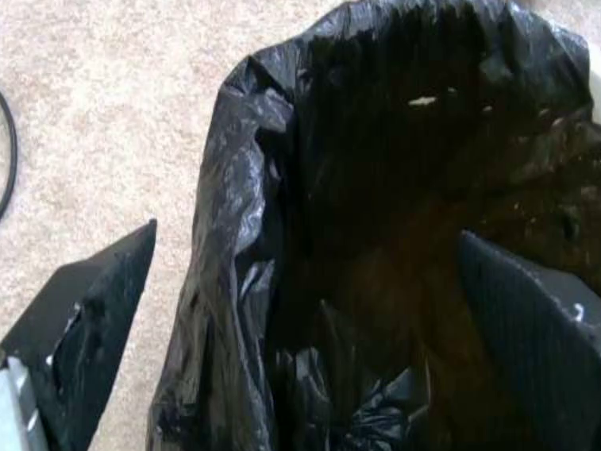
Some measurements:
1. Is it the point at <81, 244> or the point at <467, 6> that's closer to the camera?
The point at <467, 6>
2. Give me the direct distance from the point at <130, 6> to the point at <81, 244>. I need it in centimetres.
26.1 cm
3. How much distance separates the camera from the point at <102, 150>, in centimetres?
43.0 cm
